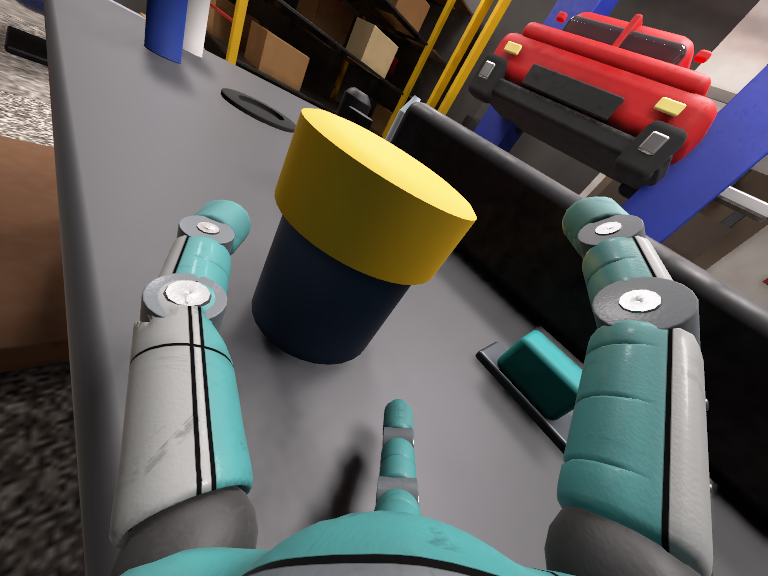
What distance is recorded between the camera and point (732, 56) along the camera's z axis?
312.7 cm

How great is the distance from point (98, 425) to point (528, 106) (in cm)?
331.5

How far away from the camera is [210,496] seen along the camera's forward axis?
44 mm

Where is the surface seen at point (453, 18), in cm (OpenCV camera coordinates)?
(116.1, -450.2, 464.5)

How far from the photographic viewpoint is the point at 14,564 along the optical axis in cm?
54.5

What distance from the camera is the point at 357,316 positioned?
0.624ft

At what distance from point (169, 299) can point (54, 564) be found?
0.976m

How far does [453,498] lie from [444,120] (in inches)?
27.41

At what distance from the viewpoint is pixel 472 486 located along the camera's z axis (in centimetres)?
20.1

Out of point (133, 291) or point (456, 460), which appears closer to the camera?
point (133, 291)

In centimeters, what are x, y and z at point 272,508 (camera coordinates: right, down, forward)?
(-5.4, 10.8, 13.6)

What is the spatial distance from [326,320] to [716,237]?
4.493 meters

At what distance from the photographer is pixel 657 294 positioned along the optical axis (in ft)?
0.200

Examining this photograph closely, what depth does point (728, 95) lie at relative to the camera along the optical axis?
3.148 m

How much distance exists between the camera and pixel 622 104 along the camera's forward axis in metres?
2.128

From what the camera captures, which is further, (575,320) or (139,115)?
(575,320)

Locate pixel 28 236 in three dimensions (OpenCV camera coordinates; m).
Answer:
(-1.200, -0.174, 0.939)

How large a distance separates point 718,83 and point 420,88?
155.58 inches

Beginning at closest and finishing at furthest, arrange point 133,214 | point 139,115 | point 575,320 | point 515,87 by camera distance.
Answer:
point 133,214
point 139,115
point 575,320
point 515,87

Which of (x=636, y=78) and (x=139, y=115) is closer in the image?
(x=139, y=115)

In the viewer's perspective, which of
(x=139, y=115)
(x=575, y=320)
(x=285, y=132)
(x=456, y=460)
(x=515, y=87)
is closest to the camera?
(x=456, y=460)

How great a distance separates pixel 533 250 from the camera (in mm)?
520

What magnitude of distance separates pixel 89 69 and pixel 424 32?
641.1cm
